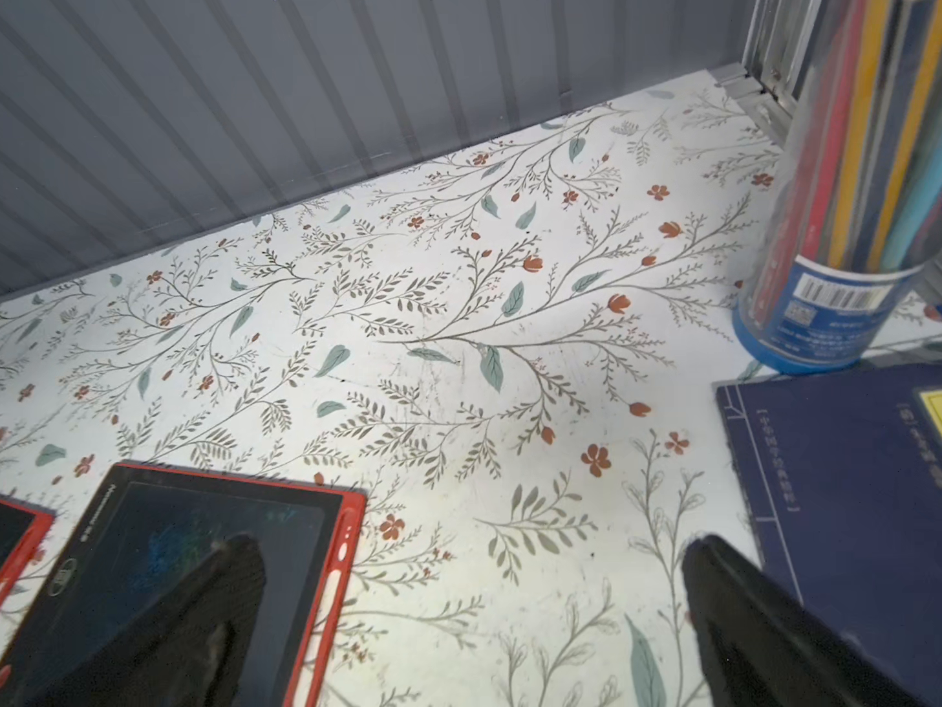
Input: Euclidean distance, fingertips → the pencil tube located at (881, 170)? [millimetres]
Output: about 184 millimetres
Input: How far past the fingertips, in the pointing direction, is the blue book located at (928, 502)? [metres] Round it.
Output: about 0.08 metres
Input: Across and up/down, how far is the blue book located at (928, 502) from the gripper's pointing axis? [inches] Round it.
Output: right 8 inches, then down 3 inches
